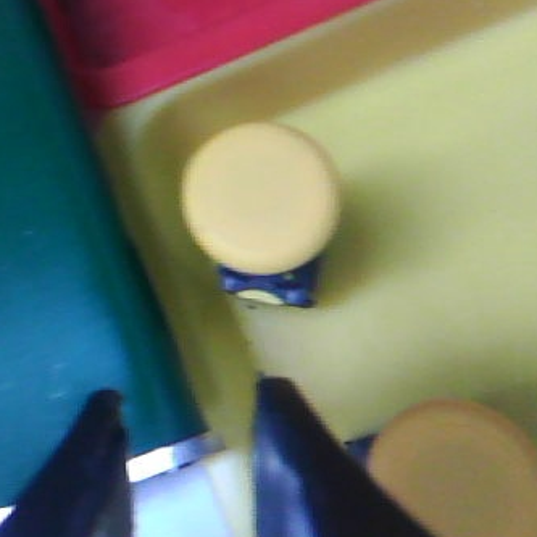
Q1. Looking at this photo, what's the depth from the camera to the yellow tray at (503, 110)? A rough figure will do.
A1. Around 27cm

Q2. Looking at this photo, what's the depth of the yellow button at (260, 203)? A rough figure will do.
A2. Around 19cm

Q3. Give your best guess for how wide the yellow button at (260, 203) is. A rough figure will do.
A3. Around 4cm

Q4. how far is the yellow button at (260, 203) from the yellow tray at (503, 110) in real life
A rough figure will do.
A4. Around 12cm

